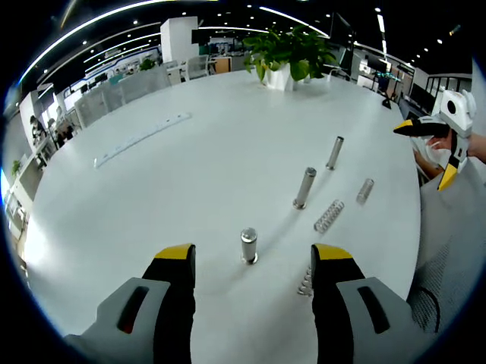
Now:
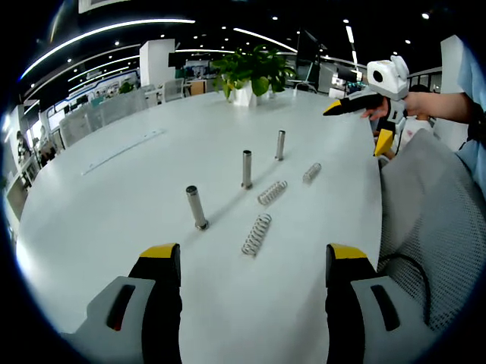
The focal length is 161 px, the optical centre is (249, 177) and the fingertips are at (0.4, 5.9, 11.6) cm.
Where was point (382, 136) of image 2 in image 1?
[448, 171]
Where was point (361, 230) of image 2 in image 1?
[402, 263]
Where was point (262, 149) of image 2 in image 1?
[305, 148]
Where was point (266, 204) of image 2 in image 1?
[323, 232]
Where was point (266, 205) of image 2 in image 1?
[323, 233]
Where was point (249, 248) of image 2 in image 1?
[305, 287]
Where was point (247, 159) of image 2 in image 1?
[309, 180]
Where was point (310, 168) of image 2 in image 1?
[363, 185]
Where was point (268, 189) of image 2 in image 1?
[325, 215]
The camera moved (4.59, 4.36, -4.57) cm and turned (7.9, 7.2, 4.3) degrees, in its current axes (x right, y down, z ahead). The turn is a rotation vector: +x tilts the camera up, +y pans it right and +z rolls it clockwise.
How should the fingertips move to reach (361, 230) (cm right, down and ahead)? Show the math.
Same point in image 1: (402, 263)
Lens distortion: too large to triangulate
Depth ~ 17.0 cm
Right of the camera ~ 15.1 cm
Down from the camera ~ 7.3 cm
Offset = (right, down, depth) - fingertips = (15.1, 7.3, 17.0) - (0.4, 5.9, 11.6) = (14.7, 1.4, 5.4) cm
Between the fingers? no
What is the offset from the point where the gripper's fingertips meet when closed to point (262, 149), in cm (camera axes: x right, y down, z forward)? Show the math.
Same point in image 1: (305, 148)
Lens distortion: too large to triangulate
Depth ~ 33.9 cm
Right of the camera = (x - centre x) * depth / focal length = (262 - 249) * 33.9 / 161 = 2.7 cm
Down from the camera = (y - centre y) * depth / focal length = (149 - 177) * 33.9 / 161 = -5.9 cm
Offset = (right, down, depth) - fingertips = (2.7, -5.9, 33.9) - (0.4, 5.9, 11.6) = (2.3, -11.8, 22.3) cm
Between the fingers? no
